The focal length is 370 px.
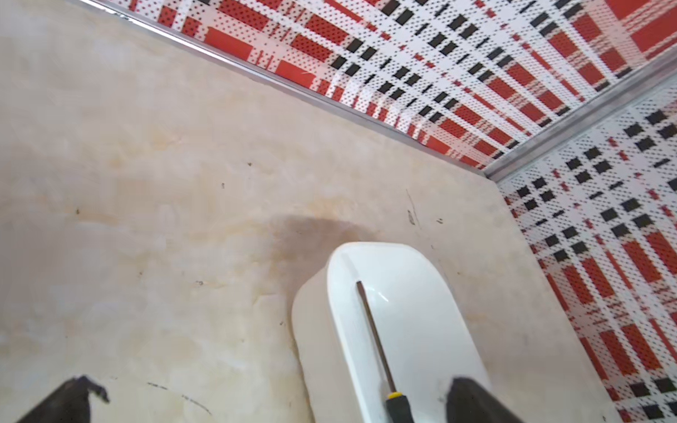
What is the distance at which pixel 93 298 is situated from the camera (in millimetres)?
217

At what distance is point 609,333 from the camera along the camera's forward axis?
2.490 feet

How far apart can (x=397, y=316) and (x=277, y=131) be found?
0.23 m

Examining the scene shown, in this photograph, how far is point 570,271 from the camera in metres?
0.81

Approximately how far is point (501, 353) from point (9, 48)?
622mm

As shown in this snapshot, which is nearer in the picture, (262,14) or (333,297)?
(333,297)

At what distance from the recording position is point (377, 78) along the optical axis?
2.015 feet

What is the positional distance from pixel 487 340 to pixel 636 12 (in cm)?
51.2

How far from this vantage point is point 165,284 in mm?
256

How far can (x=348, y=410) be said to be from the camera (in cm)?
25.8

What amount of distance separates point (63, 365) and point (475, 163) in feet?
2.69

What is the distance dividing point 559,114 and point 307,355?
2.398 ft

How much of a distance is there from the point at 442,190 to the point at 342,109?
225 millimetres

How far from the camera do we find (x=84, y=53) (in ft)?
0.98

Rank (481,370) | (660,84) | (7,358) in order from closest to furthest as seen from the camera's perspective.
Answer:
(7,358) < (481,370) < (660,84)

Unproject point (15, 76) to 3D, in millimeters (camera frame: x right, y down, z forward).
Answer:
(-249, -97, 242)

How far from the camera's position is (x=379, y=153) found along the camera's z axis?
23.26 inches

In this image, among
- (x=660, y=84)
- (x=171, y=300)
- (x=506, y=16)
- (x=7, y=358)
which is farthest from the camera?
(x=660, y=84)

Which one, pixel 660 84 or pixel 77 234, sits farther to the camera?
pixel 660 84

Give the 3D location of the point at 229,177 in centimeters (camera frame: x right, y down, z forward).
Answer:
(-10.8, -3.1, 35.1)

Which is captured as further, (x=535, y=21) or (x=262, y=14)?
(x=535, y=21)

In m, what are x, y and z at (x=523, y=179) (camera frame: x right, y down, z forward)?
(0.376, -0.067, 0.880)

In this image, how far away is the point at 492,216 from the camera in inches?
30.32
